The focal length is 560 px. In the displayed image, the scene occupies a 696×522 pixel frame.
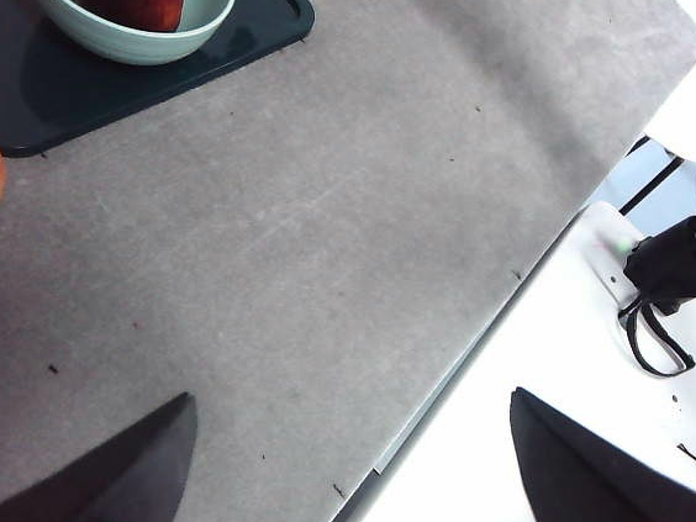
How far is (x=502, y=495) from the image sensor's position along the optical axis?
1.147 feet

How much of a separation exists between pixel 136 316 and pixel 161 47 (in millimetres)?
154

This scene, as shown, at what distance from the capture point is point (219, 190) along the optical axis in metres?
0.355

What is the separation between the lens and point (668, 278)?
1.480 ft

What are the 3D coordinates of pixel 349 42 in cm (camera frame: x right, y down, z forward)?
(0.2, -17.9, 46.4)

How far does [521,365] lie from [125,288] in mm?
268

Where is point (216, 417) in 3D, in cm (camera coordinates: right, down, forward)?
(-7.0, 8.3, 29.7)

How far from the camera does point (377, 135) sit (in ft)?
1.422

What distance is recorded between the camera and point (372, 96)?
449 millimetres

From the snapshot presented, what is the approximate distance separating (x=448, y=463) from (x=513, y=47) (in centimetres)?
41.8

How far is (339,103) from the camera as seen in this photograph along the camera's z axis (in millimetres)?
431

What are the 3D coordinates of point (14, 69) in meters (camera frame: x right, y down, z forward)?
(-0.192, -0.110, 0.328)

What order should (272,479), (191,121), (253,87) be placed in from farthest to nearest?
(253,87)
(191,121)
(272,479)

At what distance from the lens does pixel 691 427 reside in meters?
0.445

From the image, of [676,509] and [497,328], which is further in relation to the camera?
[497,328]

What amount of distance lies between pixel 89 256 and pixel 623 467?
28.7 cm

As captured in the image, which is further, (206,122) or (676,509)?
(206,122)

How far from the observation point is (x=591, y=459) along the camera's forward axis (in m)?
0.088

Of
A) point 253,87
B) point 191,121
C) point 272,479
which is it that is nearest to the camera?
point 272,479

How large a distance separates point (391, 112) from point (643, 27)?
45.7 cm

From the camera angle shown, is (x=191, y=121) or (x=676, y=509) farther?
(x=191, y=121)

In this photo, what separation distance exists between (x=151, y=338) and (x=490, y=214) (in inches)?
10.94

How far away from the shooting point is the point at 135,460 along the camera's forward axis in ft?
0.306
